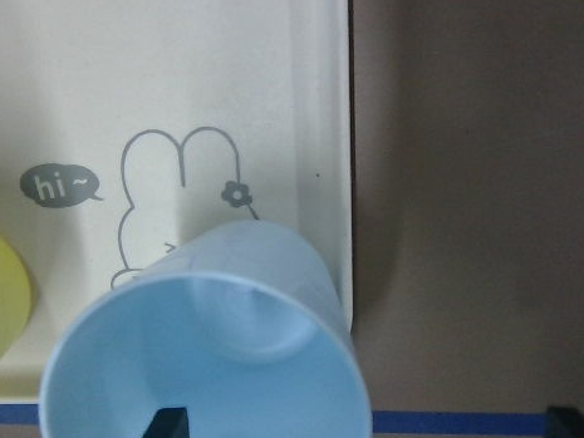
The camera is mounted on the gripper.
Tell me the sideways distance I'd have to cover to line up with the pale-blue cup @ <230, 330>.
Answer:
I'd say 4.9 cm to the left.
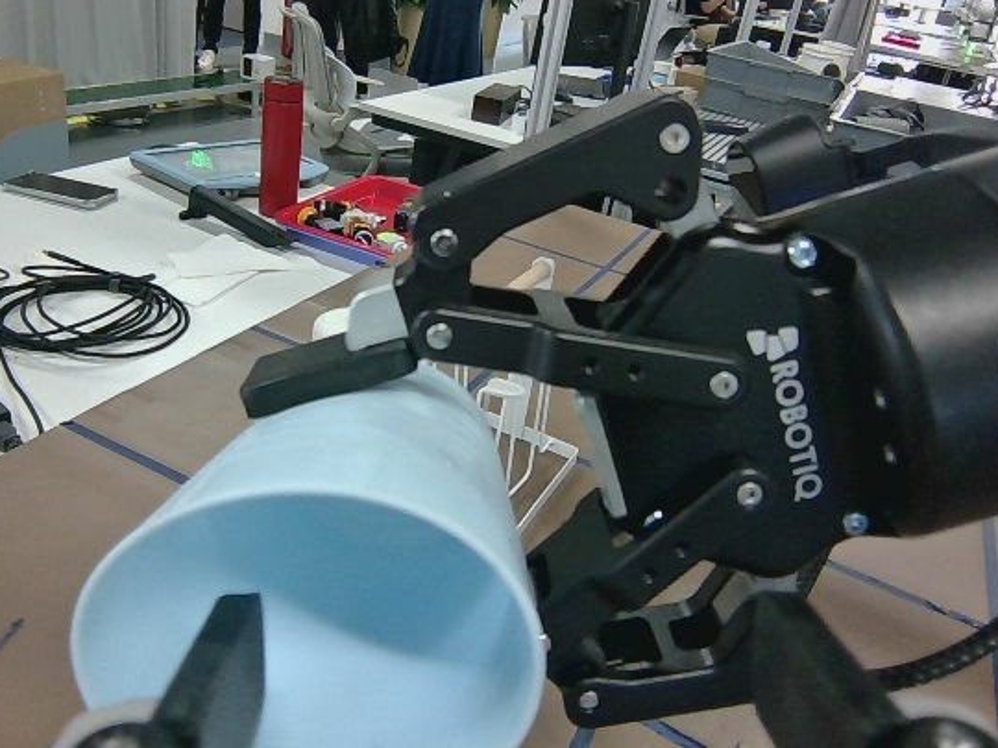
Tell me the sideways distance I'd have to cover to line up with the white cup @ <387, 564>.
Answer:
I'd say 2.8 cm to the left.
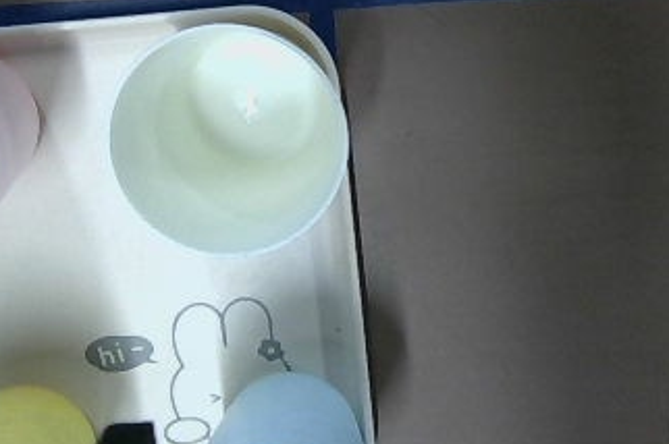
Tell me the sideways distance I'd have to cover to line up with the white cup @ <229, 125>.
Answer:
I'd say 7.2 cm to the left.
